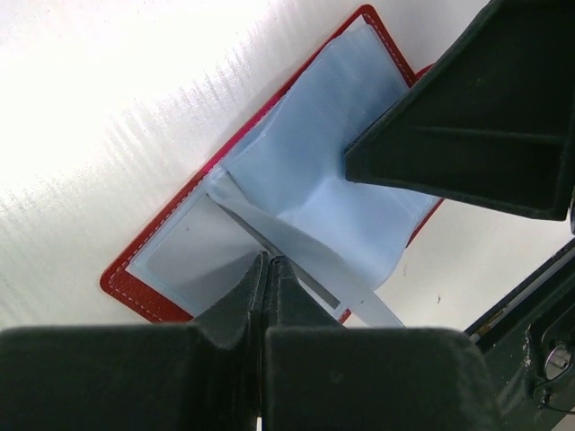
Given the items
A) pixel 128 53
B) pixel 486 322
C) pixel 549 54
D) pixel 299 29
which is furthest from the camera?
pixel 486 322

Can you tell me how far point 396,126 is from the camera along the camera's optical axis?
132 mm

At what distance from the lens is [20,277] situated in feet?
0.399

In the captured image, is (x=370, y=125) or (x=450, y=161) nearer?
(x=450, y=161)

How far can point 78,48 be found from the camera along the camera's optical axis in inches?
4.53

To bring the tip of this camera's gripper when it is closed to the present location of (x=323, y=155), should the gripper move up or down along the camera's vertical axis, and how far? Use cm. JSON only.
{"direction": "up", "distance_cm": 4.6}

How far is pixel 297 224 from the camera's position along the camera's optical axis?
151 mm

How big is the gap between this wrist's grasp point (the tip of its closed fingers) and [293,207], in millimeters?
25

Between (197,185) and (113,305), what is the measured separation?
0.057 metres

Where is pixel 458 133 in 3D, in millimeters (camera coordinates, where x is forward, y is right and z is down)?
(118, 57, -29)

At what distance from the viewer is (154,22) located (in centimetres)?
12.2

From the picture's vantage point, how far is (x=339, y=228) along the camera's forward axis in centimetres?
15.9

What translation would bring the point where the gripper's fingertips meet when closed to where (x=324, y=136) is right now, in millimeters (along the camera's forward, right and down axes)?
(1, 21, -55)

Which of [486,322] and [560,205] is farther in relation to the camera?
[486,322]

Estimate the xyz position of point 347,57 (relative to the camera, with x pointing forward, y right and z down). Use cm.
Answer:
(15.1, 2.5, -7.0)

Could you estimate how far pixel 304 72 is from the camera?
0.477 feet

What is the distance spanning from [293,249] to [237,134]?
54 millimetres

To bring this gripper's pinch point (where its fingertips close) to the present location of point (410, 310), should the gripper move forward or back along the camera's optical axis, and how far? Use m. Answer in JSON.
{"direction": "forward", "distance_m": 0.052}

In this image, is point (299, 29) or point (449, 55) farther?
point (299, 29)

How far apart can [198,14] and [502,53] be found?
0.103 m

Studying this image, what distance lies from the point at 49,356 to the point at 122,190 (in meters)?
0.108

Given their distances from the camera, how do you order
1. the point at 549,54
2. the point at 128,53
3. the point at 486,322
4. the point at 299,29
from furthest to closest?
1. the point at 486,322
2. the point at 299,29
3. the point at 128,53
4. the point at 549,54

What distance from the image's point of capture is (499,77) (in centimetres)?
10.5

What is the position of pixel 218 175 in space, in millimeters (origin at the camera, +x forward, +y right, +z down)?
(140, -28, -18)

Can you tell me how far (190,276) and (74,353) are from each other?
112 millimetres

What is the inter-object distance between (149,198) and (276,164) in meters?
0.051

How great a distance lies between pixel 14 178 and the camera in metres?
0.115
